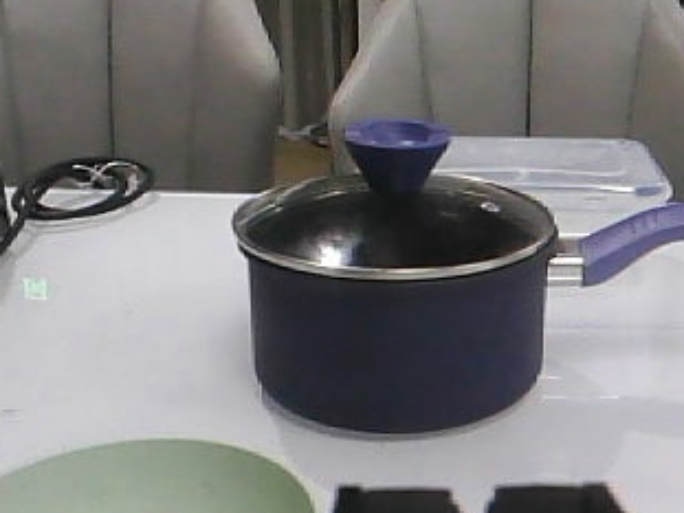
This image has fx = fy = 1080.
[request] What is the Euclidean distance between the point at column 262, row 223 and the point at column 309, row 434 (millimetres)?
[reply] 114 mm.
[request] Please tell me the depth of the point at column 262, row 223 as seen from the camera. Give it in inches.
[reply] 22.8 in.
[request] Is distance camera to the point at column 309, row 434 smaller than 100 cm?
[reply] Yes.
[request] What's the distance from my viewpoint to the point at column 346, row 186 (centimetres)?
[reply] 60.7 cm.
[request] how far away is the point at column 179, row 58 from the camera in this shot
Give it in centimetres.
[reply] 156.6 cm.
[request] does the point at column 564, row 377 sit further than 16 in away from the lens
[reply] Yes.
